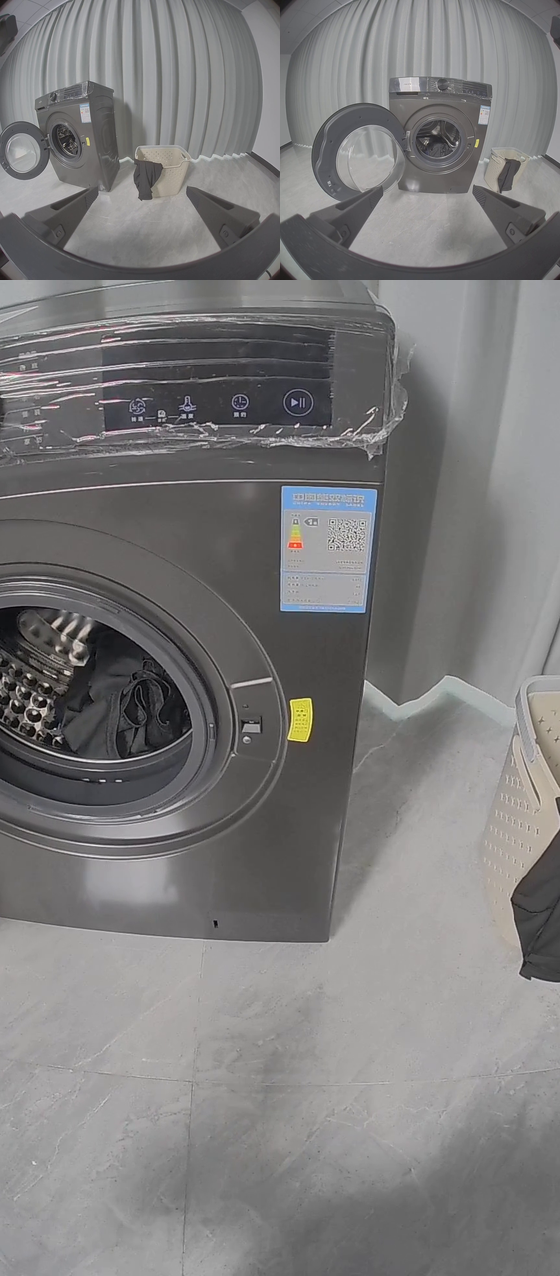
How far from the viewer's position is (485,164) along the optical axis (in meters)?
1.095

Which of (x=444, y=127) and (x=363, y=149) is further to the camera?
(x=444, y=127)

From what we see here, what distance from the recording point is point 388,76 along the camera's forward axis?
2.915 ft

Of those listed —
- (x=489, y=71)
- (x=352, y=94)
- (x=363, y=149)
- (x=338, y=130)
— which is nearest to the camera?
(x=338, y=130)

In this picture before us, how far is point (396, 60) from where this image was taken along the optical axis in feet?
2.772

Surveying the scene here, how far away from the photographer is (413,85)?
1.502 feet

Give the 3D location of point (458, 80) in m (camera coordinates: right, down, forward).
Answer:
(0.201, -0.320, 0.426)

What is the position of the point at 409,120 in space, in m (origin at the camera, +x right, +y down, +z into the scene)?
(-0.059, -0.113, 0.542)

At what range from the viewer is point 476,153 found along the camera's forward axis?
554mm

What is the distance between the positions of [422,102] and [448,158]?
0.402 meters

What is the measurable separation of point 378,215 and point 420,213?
0.296 m

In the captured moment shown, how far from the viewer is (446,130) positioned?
81.7 centimetres

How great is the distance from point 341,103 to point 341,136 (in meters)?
1.184

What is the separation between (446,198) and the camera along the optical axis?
2.236 ft

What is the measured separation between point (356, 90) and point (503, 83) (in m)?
1.771

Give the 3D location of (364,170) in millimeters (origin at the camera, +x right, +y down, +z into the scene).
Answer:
(-240, 131, 365)

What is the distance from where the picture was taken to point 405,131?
570mm

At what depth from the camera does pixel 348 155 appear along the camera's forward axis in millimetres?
283

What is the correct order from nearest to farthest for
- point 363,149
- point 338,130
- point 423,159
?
point 338,130, point 363,149, point 423,159

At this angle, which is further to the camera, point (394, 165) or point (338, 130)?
point (394, 165)

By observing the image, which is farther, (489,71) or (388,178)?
(489,71)

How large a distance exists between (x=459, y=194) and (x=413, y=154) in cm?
54.4

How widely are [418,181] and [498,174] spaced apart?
0.676 metres
